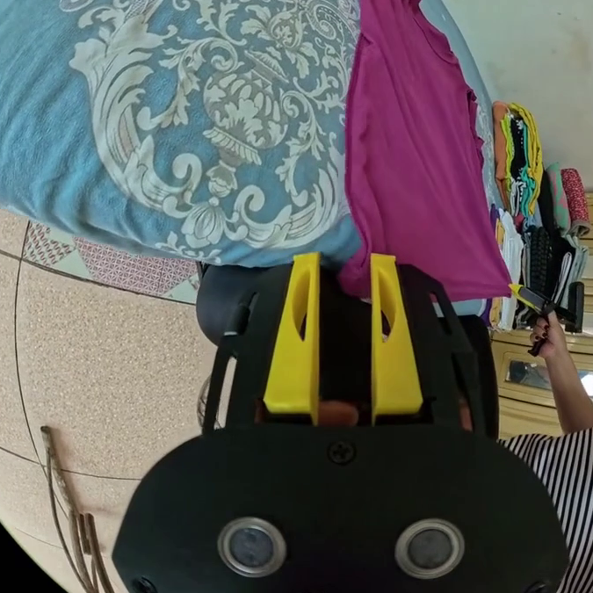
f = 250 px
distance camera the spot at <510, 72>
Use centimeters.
Looks like 50.0 cm.
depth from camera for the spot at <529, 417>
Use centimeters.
Maybe 119.1 cm.
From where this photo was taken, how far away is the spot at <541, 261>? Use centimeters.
Depth: 80.1 cm.
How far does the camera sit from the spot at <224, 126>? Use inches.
Looks like 6.0 in.
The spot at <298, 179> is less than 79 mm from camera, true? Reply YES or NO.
NO
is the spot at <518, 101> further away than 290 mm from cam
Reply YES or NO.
YES
